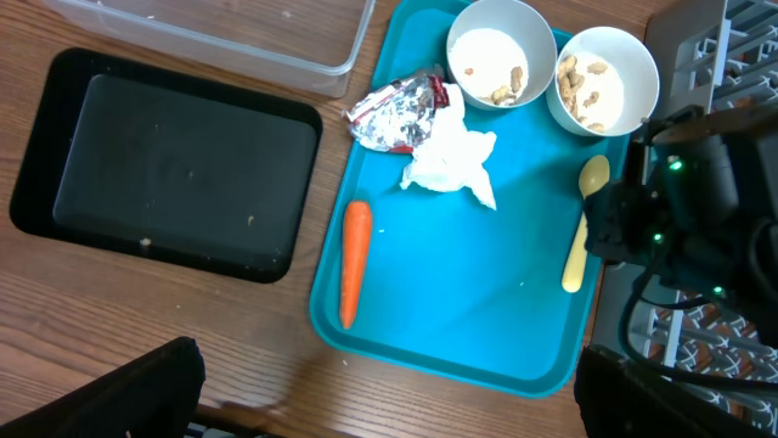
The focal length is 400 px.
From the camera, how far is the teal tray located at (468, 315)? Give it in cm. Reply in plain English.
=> Looks like 44.1 cm.
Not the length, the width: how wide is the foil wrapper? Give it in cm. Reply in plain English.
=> About 6.8 cm.
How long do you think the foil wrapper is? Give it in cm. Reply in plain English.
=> 10.3 cm or so.
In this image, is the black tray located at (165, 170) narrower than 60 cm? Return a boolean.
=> true
